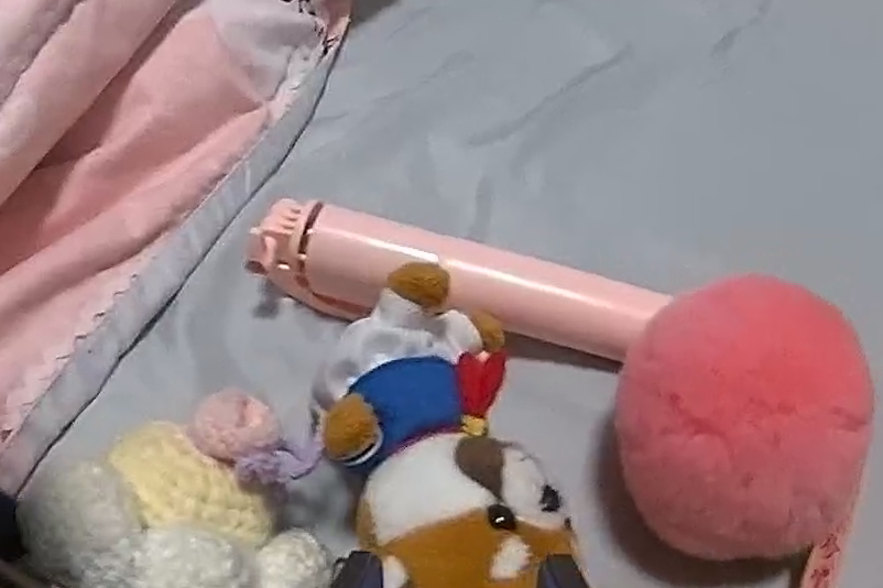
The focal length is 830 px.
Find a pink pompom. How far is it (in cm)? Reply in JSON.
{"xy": [747, 383], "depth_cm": 21.0}
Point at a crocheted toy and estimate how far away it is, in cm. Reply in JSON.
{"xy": [165, 527], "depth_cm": 19.1}
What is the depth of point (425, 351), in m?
0.247
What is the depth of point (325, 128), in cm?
39.7
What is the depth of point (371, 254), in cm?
28.9
